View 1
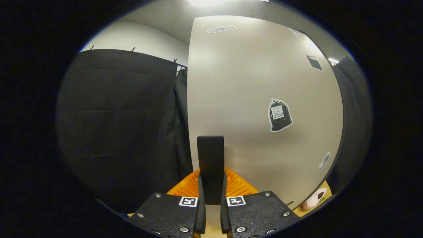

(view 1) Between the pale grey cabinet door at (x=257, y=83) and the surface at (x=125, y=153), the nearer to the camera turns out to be the pale grey cabinet door at (x=257, y=83).
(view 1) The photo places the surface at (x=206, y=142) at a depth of twelve centimetres.
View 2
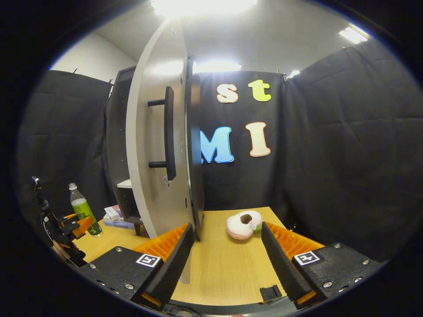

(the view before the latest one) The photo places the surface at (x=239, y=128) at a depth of fifteen centimetres.
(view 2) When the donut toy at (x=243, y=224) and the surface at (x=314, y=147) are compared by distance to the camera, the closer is the donut toy at (x=243, y=224).
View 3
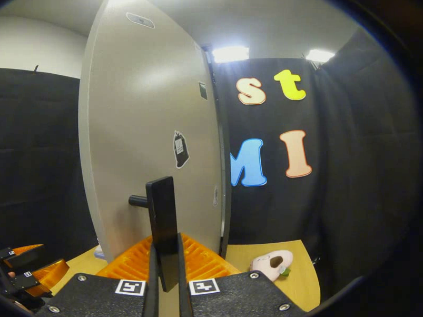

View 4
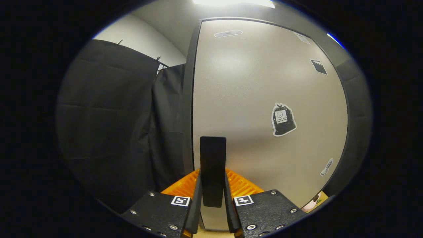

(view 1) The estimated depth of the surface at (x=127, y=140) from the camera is sixty-four centimetres.
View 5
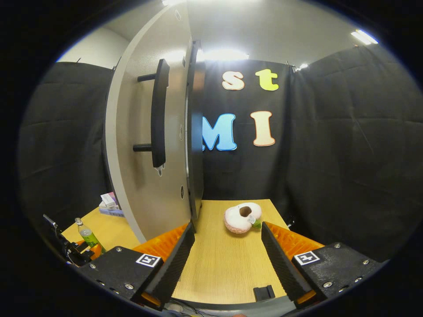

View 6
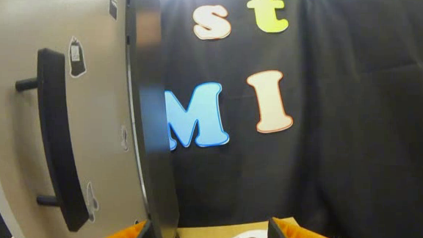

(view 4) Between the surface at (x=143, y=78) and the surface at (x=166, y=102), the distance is forty centimetres.
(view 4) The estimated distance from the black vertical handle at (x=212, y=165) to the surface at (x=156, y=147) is eighty-five centimetres.
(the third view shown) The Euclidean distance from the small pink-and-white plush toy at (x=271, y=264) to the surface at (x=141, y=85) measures seventy-five centimetres.
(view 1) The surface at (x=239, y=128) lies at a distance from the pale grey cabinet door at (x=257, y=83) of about nine centimetres.
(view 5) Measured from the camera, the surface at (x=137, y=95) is fourteen centimetres away.
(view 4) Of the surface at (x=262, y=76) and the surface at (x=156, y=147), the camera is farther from the surface at (x=156, y=147).
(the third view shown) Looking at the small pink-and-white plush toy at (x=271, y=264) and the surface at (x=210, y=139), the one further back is the small pink-and-white plush toy at (x=271, y=264).
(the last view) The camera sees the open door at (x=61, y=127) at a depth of thirteen centimetres.
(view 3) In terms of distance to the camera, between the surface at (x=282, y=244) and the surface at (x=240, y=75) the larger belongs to the surface at (x=240, y=75).
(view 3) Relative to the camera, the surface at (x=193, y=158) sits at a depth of twenty-six centimetres.
